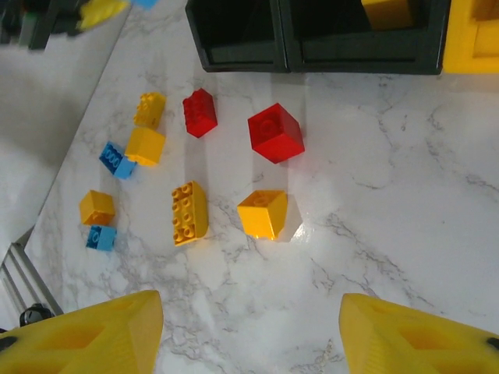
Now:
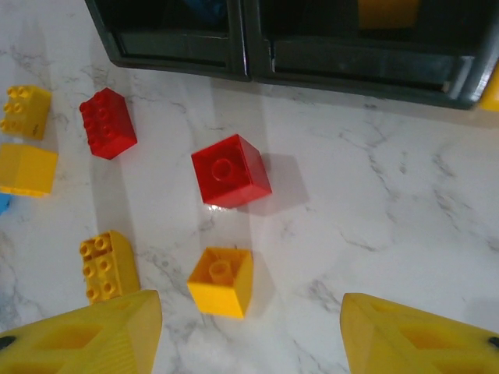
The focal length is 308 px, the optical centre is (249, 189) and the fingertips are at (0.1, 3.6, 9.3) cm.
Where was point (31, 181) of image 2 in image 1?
[147, 153]
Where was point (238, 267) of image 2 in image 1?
[274, 198]
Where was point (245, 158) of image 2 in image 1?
[282, 118]
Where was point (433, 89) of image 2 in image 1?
[409, 61]
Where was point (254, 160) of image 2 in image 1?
[291, 123]
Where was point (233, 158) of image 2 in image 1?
[274, 119]
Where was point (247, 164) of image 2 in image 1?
[283, 122]
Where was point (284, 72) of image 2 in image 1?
[311, 62]
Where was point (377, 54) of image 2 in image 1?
[371, 41]
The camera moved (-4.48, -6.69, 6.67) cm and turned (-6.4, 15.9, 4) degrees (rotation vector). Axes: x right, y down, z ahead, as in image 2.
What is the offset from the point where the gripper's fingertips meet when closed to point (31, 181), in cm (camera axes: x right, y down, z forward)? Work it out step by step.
In image 1: (147, 153)
Lens distortion: small
Corrected for the turn = (147, 153) rotated by (6.4, -15.9, -4) degrees = (32, 121)
Shift in y = 121 − 181 = -60 px
Pixels from centre = 121 − 189 = -68 px
Depth = (focal length × move down − pixels from centre × move ahead) / shift = (308 × (-6.69) − (-68) × 6.67) / (-60) = (-2060.52 − (-453.56)) / (-60) = -1606.96 / (-60) = 26.8 cm
Right of the camera ≈ -19.2 cm
Down from the camera ≈ -0.7 cm
From the fingertips = (right, down, depth) − fingertips = (-19.2, -0.7, 26.8) − (0.1, 3.6, 9.3) = (-19.3, -4.3, 17.5) cm
Between the fingers? no
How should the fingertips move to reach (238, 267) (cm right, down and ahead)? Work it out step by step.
In image 1: (274, 198)
Lens distortion: small
Corrected for the turn = (274, 198) rotated by (6.4, -15.9, -4) degrees = (187, 164)
Shift in y = 164 − 267 = -103 px
Pixels from centre = 164 − 189 = -25 px
Depth = (focal length × move down − pixels from centre × move ahead) / shift = (308 × (-6.69) − (-25) × 6.67) / (-103) = (-2060.52 − (-166.75)) / (-103) = -1893.77 / (-103) = 18.4 cm
Right of the camera = (x − centre x) × depth / focal length = (238 − 249) × 18.4 / 308 = -0.7 cm
Down from the camera = (y − centre y) × depth / focal length = (267 − 189) × 18.4 / 308 = 4.7 cm
From the fingertips = (right, down, depth) − fingertips = (-0.7, 4.7, 18.4) − (0.1, 3.6, 9.3) = (-0.8, 1.1, 9.1) cm
Between the fingers? no
